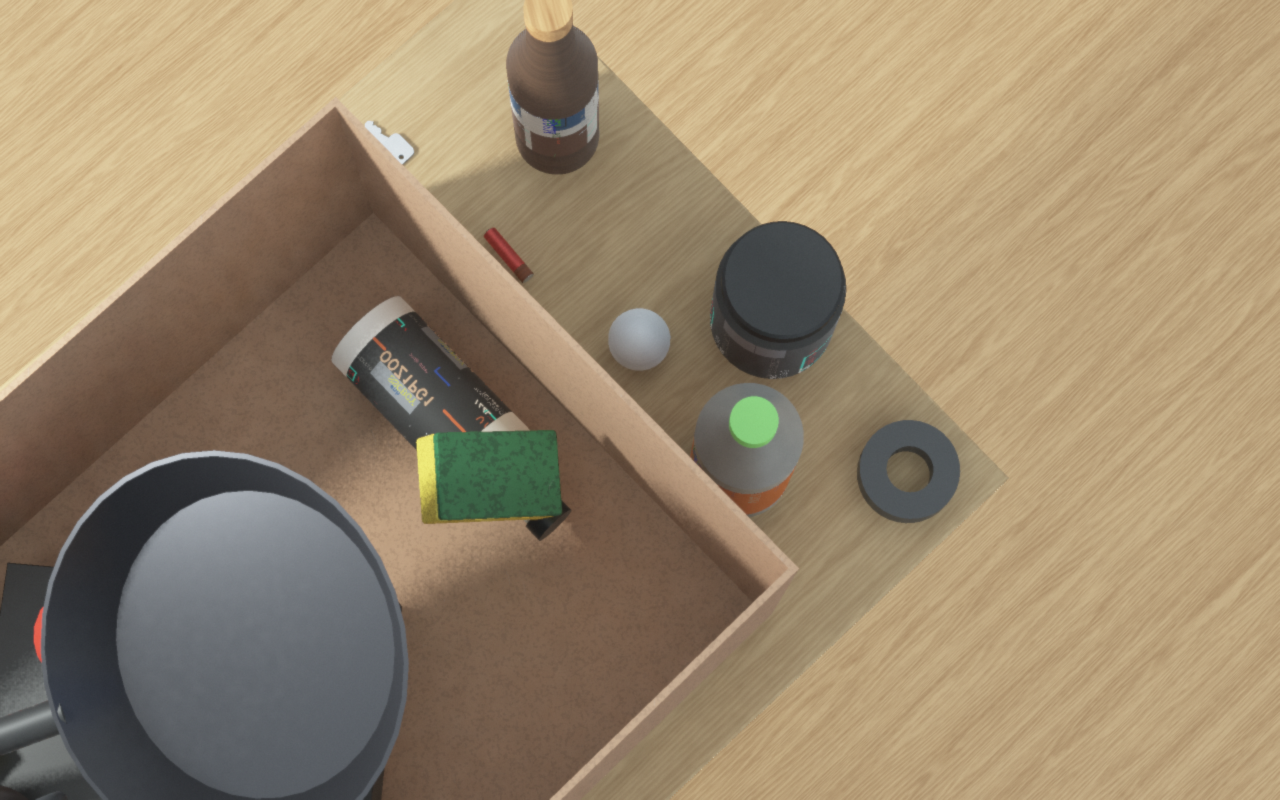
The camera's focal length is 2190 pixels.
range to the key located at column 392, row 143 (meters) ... 1.55
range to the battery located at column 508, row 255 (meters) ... 1.53
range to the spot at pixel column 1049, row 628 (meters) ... 2.40
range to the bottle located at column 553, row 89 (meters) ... 1.40
